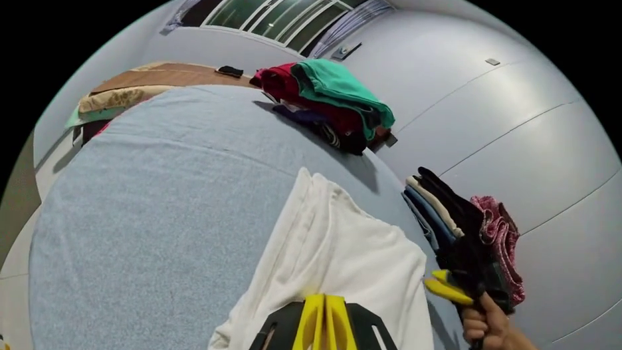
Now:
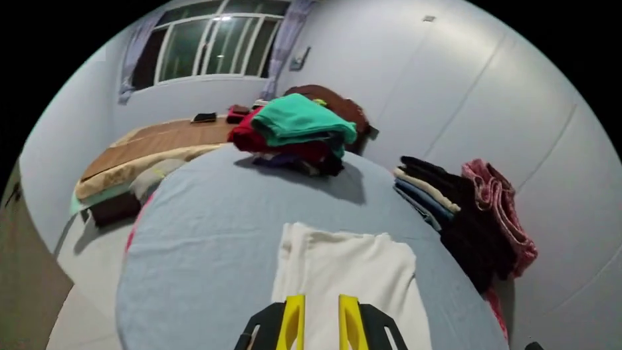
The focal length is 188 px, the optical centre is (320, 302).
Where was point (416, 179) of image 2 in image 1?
[428, 193]
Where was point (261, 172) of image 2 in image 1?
[280, 119]
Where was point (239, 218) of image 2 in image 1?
[243, 143]
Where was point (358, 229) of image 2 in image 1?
[371, 212]
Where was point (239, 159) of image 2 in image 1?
[259, 100]
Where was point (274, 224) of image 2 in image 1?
[285, 166]
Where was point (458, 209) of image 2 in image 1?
[461, 234]
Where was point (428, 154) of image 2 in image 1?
[438, 177]
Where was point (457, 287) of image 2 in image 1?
[447, 308]
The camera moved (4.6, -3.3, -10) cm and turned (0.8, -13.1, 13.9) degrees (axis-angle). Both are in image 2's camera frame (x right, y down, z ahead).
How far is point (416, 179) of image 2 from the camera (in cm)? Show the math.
Match in image 1: (428, 193)
Lens distortion: too large to triangulate
Estimated depth ≈ 59.1 cm
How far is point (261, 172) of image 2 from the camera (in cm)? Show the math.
Match in image 1: (280, 119)
Lens distortion: too large to triangulate
Estimated depth ≈ 43.9 cm
